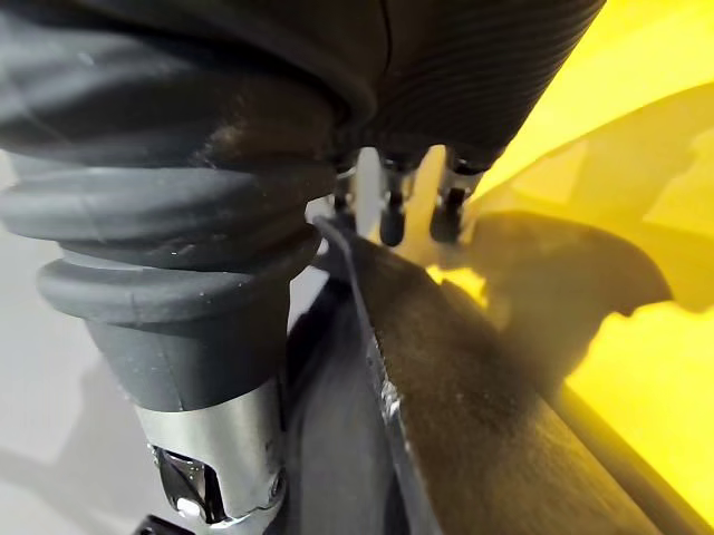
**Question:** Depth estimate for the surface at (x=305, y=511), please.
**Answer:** 0.104 m

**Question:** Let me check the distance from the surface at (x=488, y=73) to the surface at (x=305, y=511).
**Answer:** 0.125 m

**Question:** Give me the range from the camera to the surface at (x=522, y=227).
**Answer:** 0.168 m

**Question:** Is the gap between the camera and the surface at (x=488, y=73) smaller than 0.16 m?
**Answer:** yes

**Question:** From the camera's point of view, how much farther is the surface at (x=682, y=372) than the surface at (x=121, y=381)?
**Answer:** 0.037 m

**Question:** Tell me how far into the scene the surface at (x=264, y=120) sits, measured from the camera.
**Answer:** 0.053 m

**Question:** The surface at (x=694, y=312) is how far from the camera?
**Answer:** 0.113 m

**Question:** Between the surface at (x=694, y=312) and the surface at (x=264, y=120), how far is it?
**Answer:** 0.147 m

